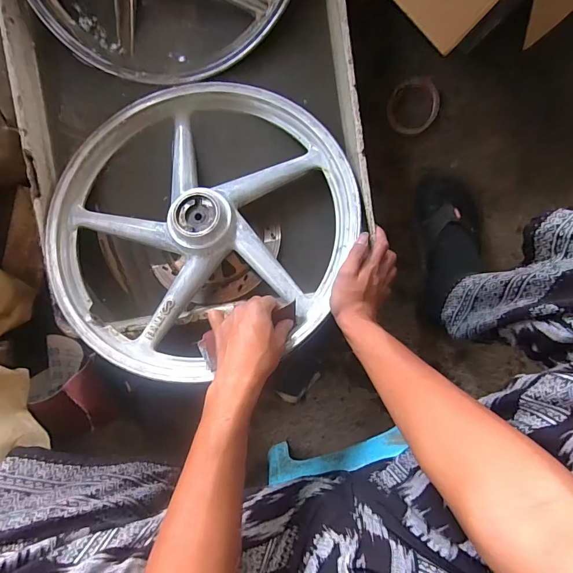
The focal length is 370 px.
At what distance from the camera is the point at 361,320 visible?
1.418 feet

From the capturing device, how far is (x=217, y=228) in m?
0.507

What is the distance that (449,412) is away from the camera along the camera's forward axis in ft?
0.993

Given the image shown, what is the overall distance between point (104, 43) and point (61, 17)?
0.233ft

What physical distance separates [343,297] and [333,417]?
0.302 m

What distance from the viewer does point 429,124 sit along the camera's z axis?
61.3 centimetres

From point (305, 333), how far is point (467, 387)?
1.180ft

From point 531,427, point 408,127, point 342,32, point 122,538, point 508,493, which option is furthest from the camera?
point 408,127

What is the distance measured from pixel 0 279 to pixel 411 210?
0.675m

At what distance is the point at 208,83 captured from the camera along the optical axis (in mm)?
570

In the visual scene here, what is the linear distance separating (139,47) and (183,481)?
2.001 ft

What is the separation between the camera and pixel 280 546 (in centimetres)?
40.5

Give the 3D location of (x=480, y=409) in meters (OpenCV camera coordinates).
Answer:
(0.157, 0.100, 0.298)

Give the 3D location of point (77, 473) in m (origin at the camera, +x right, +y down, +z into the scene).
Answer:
(-0.263, 0.235, 0.463)

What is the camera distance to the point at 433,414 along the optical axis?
311mm

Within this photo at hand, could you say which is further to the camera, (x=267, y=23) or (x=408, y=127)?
(x=408, y=127)

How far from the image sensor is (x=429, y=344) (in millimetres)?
651

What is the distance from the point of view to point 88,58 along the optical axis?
562 millimetres

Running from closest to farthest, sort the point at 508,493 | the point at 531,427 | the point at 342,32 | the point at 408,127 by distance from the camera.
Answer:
the point at 508,493 → the point at 531,427 → the point at 342,32 → the point at 408,127

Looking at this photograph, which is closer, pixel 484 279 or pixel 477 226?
pixel 484 279

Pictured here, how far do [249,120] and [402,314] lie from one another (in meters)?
0.412

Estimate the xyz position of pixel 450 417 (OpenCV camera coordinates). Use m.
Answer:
(0.134, 0.107, 0.299)

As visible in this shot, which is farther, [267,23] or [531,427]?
[267,23]
